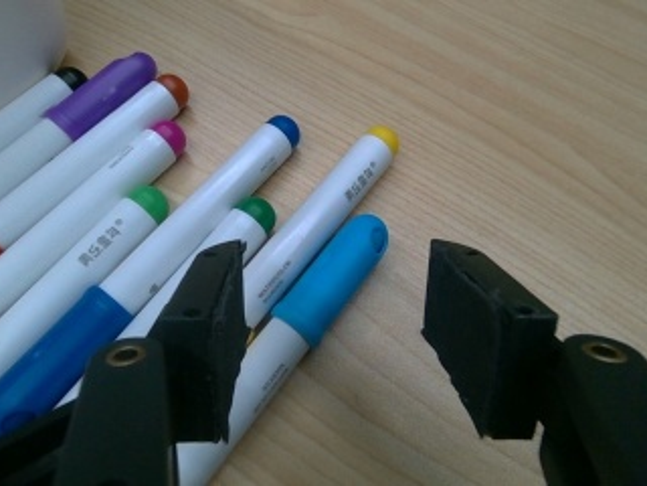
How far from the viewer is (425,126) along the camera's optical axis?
7.23 inches

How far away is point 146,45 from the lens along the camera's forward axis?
7.60 inches

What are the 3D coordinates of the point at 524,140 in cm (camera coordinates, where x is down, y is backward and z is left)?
(-4.2, -18.4, -8.2)

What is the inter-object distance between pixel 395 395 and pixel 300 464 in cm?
3.5

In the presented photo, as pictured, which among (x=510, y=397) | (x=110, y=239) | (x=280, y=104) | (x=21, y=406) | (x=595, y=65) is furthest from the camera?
(x=595, y=65)

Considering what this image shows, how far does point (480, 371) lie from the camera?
0.078 metres

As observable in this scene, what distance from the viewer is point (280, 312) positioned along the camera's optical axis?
0.130m

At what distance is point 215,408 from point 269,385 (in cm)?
5.5

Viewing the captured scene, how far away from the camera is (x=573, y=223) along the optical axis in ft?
0.553

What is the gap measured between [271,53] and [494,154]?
0.346 feet

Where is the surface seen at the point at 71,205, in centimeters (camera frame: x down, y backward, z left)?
(-1.2, -14.0, 8.3)

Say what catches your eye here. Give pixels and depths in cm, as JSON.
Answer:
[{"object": "light-blue marker", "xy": [322, 284], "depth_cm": 13.4}]

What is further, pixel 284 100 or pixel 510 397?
pixel 284 100

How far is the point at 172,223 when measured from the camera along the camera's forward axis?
140mm

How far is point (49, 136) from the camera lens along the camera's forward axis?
15.1 cm

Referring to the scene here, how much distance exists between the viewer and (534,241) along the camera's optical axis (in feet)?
0.538

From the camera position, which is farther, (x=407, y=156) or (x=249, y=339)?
(x=407, y=156)

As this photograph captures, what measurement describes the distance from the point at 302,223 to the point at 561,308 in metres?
0.093
